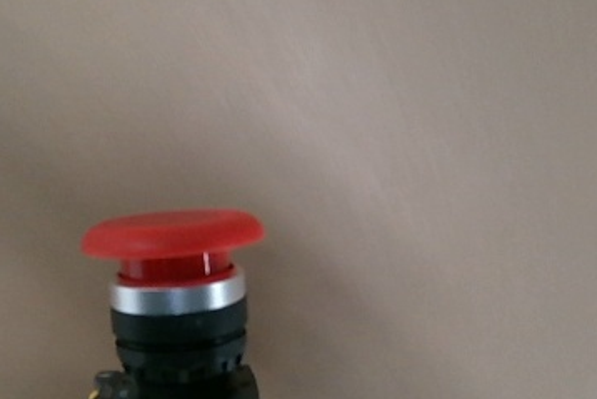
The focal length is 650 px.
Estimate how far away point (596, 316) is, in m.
0.239
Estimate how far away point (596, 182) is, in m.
0.233
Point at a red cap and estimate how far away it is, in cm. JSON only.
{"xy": [182, 246], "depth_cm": 13.0}
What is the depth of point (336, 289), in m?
0.238
